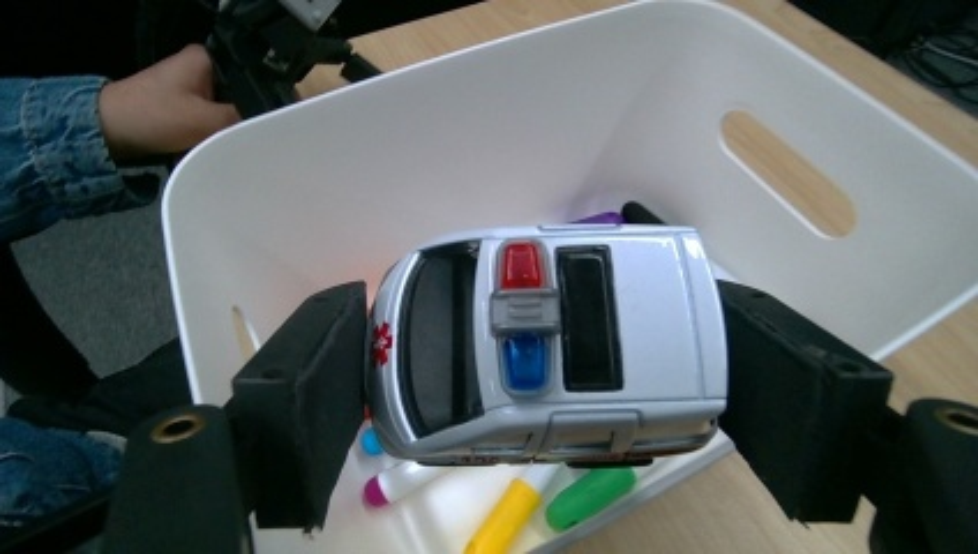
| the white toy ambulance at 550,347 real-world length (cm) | 5.8 |
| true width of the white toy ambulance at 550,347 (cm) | 3.9 |
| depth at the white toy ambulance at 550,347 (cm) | 7.7 |
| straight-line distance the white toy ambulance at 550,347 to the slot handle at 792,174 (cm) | 38.2 |
